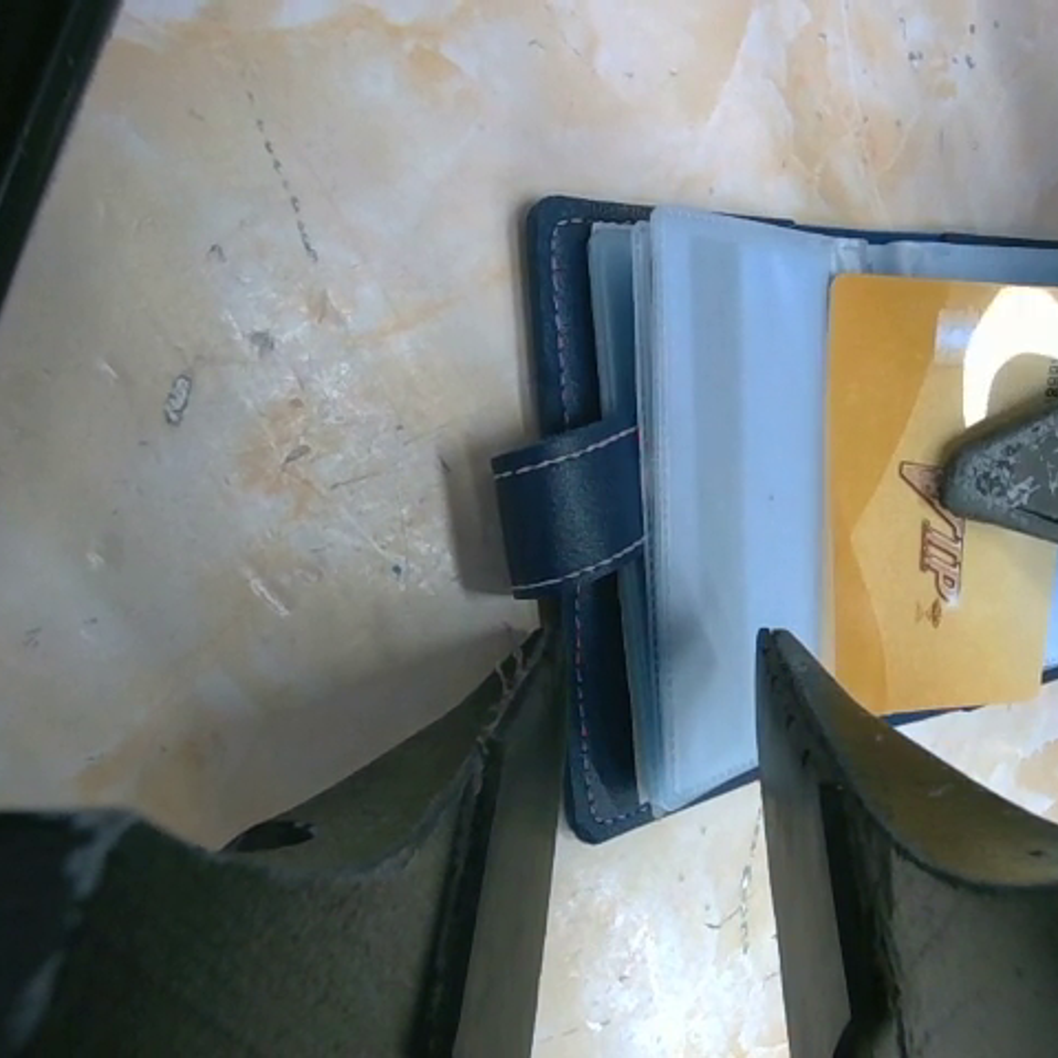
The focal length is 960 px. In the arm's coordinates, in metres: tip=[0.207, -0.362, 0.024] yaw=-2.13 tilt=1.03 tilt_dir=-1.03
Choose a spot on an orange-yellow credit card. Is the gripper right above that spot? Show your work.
Orange-yellow credit card: pixel (931, 530)
Going straight down, the gripper lands at: (648, 651)
Error right in the image ≈ 0.068 m
Error up in the image ≈ 0.019 m
Image right, in the arm's axes = (cos(yaw), sin(yaw)) = (cos(-2.13), sin(-2.13)) = (-0.531, -0.848)
Image up, in the arm's axes = (-sin(yaw), cos(yaw)) = (0.848, -0.531)
Move = error right · image right + error up · image up = 0.068 · (-0.531, -0.848) + 0.019 · (0.848, -0.531) = (-0.020, -0.068) m
New position = tip + move = (0.207, -0.362) + (-0.020, -0.068) = (0.187, -0.430) m
Length of the move = √((-0.020)² + (-0.068)²) = 0.071 m
Lined up (within 0.02 m)? 0.071 ≥ 0.02, so no
